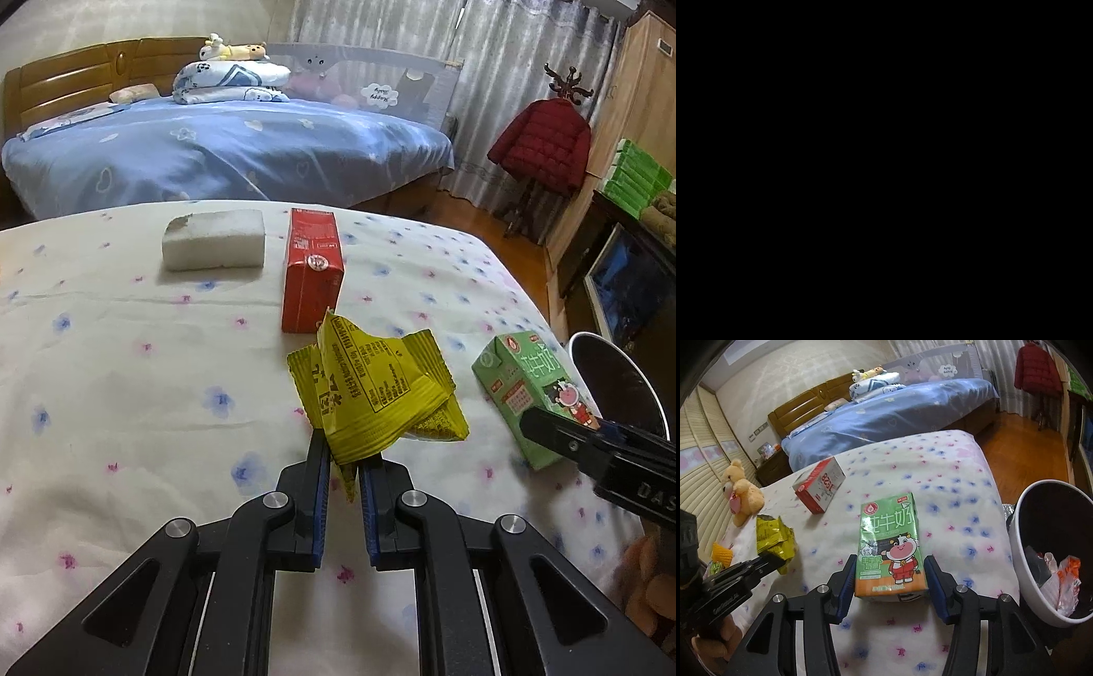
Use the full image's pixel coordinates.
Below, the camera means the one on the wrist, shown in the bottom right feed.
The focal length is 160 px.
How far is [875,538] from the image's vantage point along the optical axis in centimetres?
11.1

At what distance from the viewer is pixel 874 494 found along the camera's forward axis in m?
0.19

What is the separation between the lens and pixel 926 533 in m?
0.13

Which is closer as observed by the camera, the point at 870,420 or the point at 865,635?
the point at 865,635

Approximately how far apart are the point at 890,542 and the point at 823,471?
0.522ft

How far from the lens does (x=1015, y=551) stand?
111 mm

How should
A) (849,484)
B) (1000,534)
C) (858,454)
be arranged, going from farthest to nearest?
1. (858,454)
2. (849,484)
3. (1000,534)

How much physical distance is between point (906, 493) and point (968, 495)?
0.07 metres

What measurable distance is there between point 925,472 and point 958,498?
59 millimetres

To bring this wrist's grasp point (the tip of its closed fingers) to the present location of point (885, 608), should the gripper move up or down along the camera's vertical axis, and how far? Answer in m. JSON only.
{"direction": "down", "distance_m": 0.030}

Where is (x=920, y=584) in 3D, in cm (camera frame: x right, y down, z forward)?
(1.8, 3.8, 8.6)

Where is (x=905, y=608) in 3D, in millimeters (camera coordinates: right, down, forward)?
(12, 65, 100)

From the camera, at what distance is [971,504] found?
0.13 meters

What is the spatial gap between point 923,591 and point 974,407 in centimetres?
117.8

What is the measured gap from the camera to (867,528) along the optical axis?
0.12 metres

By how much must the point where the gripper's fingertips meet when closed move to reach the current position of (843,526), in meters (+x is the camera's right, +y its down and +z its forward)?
(-0.053, -0.028, 0.044)

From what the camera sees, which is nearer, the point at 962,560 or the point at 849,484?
the point at 962,560

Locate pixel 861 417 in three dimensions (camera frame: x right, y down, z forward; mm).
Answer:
(-96, -353, 475)

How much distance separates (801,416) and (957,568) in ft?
7.51

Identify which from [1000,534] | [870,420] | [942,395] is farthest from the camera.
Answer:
[942,395]

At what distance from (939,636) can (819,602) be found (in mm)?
79

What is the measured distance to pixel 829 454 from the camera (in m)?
0.43

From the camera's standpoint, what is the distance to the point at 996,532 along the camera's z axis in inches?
4.30

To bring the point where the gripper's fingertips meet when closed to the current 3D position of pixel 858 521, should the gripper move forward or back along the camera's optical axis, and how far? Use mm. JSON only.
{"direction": "forward", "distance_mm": 41}

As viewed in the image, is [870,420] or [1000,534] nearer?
[1000,534]

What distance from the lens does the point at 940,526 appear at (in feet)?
0.43

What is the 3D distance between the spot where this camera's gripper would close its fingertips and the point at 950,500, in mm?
82
